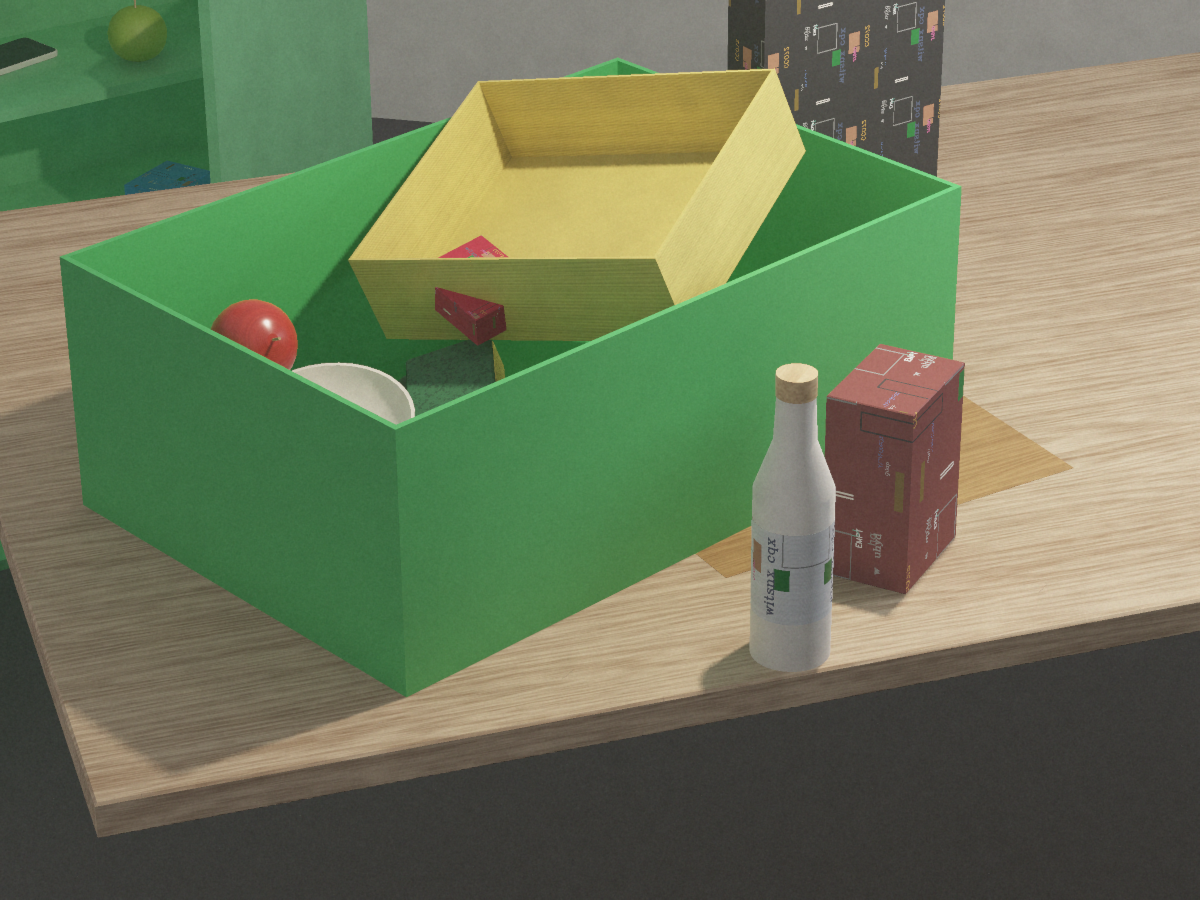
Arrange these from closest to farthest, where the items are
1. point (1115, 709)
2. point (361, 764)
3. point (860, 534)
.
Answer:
1. point (361, 764)
2. point (860, 534)
3. point (1115, 709)

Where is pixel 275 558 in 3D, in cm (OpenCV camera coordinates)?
(-24.2, 8.1, 238.1)

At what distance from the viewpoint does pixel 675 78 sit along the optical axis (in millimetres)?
2593

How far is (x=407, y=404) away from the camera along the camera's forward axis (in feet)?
8.113

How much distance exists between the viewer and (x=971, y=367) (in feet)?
9.103

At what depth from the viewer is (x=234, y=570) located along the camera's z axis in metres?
2.430

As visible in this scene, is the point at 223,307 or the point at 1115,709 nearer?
the point at 223,307

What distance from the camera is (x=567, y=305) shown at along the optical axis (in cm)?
247.2

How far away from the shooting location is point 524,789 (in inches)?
141.97

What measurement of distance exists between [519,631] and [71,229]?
34.41 inches

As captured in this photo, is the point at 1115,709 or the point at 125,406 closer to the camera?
the point at 125,406

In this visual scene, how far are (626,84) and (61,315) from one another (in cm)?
59.7

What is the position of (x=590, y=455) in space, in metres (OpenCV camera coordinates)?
(-0.007, 0.004, 2.364)

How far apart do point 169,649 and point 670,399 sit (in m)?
0.419

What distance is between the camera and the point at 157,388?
2423 mm

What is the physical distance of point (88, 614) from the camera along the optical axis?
2419 millimetres

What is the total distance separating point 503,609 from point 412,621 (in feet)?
0.300

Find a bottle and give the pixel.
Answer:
(792,534)
